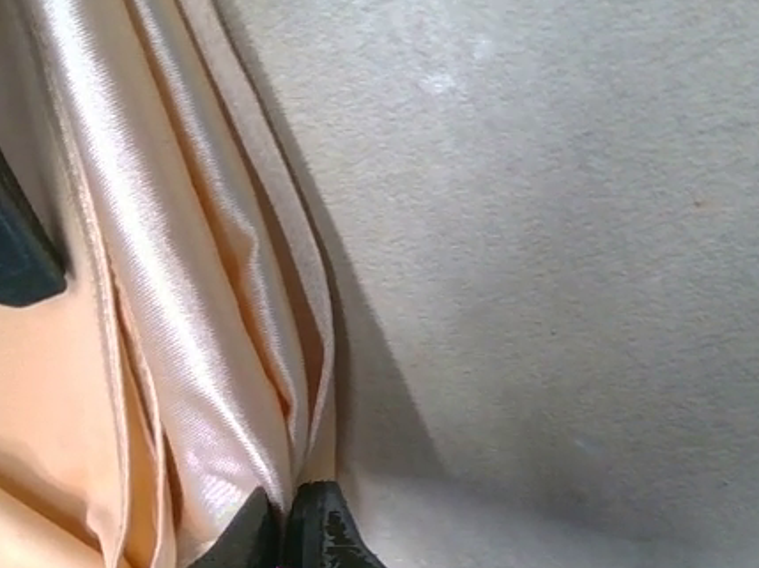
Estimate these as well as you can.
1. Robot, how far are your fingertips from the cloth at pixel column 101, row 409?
Something like 62 mm.
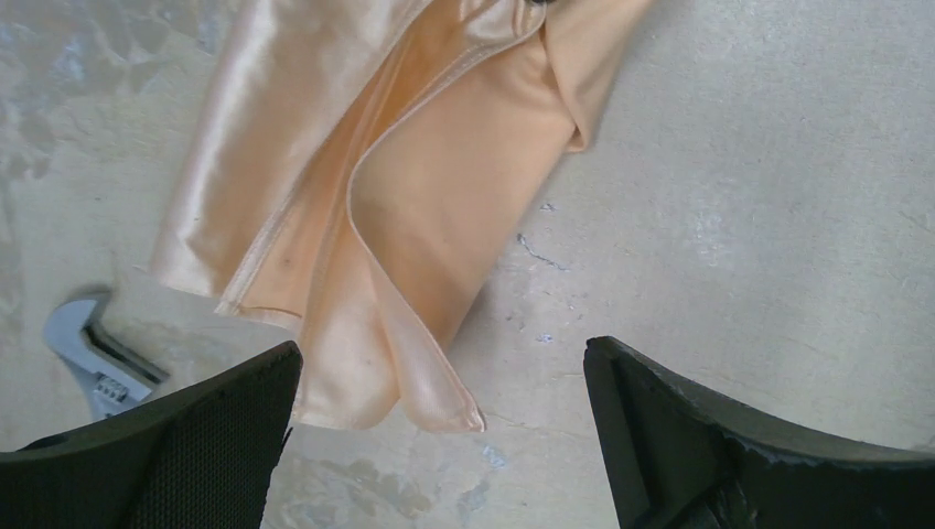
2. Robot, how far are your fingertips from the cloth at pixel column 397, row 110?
Something like 119 mm.
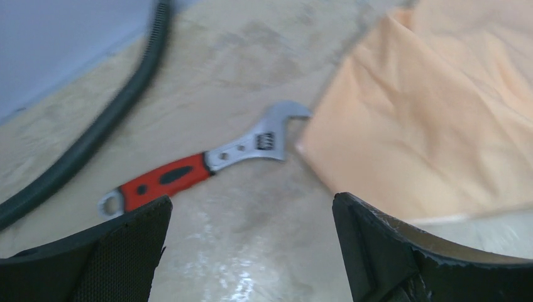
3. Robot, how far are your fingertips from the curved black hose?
Something like 267 mm.
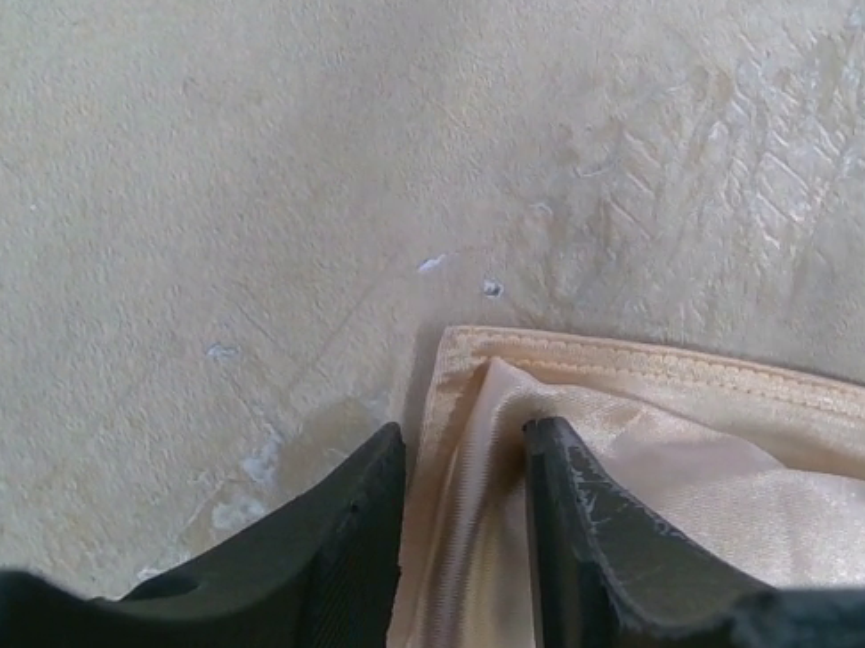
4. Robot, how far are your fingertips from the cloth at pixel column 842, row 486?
Something like 79 mm.
